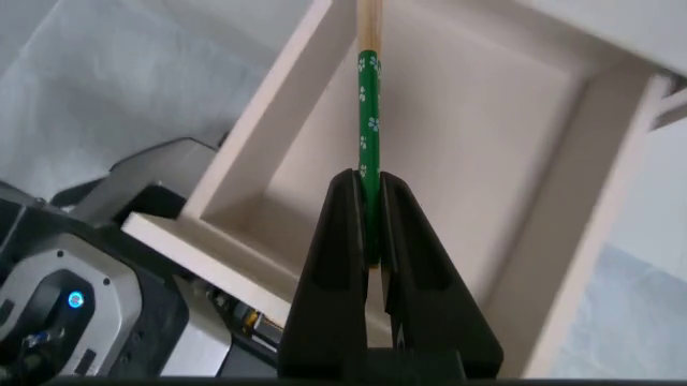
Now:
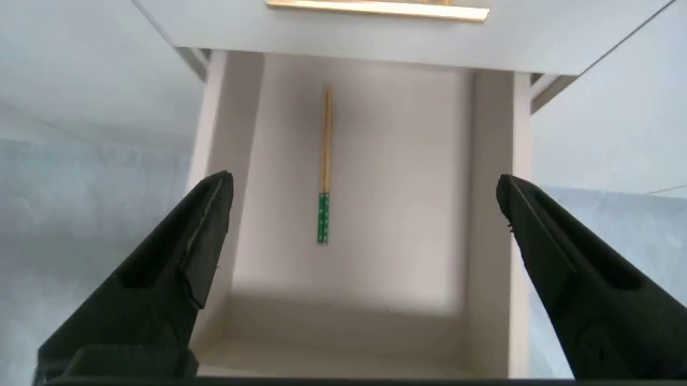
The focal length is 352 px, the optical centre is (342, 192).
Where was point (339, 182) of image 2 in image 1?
[409, 133]
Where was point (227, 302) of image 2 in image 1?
[255, 199]
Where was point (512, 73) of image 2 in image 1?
[650, 73]
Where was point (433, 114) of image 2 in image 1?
[529, 104]
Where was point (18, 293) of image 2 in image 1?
[57, 136]
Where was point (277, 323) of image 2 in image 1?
[294, 241]
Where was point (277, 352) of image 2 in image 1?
[285, 265]
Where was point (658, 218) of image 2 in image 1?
out of view
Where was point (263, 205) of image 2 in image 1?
[326, 125]
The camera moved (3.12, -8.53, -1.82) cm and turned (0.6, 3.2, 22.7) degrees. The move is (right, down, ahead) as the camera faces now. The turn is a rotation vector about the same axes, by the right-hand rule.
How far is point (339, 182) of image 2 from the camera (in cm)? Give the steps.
Match in image 1: (409, 133)
Lens distortion: small
Corrected for the turn = (409, 133) rotated by (-0.6, -3.2, -22.7) degrees = (362, 120)
Shift in y = 120 - 182 = -62 px
Pixels from centre = 120 - 192 = -72 px
Depth = (focal length × move down - pixels from centre × move ahead) / shift = (352 × (-8.53) - (-72) × (-1.82)) / (-62) = (-3002.56 - 131.04) / (-62) = -3133.6 / (-62) = 50.5 cm
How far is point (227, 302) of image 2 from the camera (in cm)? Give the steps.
Match in image 1: (255, 199)
Lens distortion: small
Corrected for the turn = (255, 199) rotated by (-0.6, -3.2, -22.7) degrees = (245, 240)
Shift in y = 240 - 302 = -62 px
Pixels from centre = 240 - 192 = 48 px
Depth = (focal length × move down - pixels from centre × move ahead) / shift = (352 × (-8.53) - 48 × (-1.82)) / (-62) = (-3002.56 - (-87.36)) / (-62) = -2915.2 / (-62) = 47.0 cm
